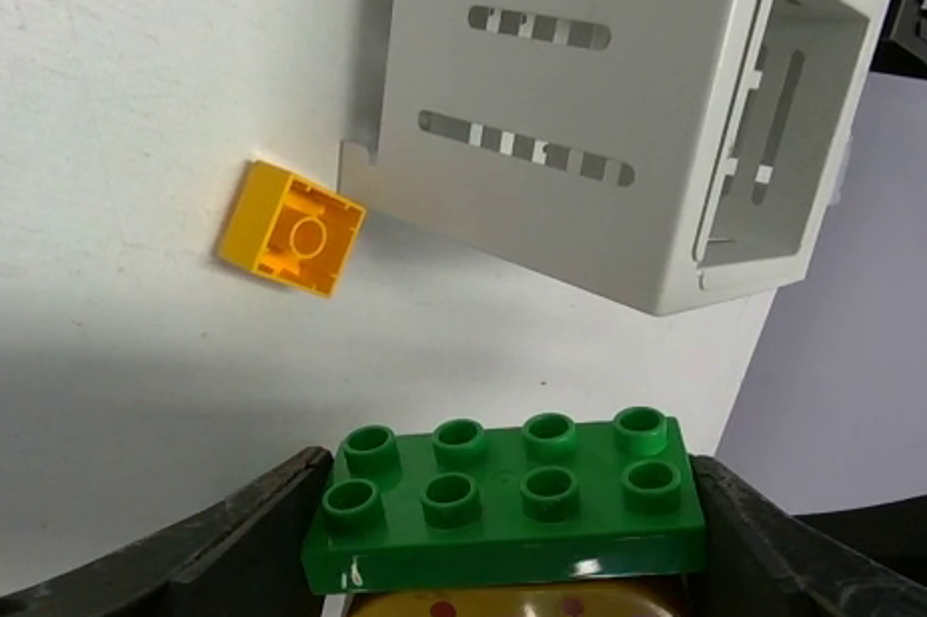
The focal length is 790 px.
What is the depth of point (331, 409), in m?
0.30
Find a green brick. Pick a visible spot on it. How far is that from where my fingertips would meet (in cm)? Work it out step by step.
Where the fingertips would meet: pixel (509, 471), depth ≈ 14.9 cm
Green brick: pixel (549, 499), depth ≈ 12.0 cm
Ahead = object depth - fingertip depth = 12.0 - 14.9 = -2.9 cm
Right of the fingertips ≈ 0.7 cm
Down from the fingertips ≈ 0.1 cm
Distance = √(ahead² + right² + down²) = √((-2.9)² + 0.7² + 0.1²) = 3.0 cm
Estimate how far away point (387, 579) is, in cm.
12.2
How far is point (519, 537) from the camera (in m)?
0.12
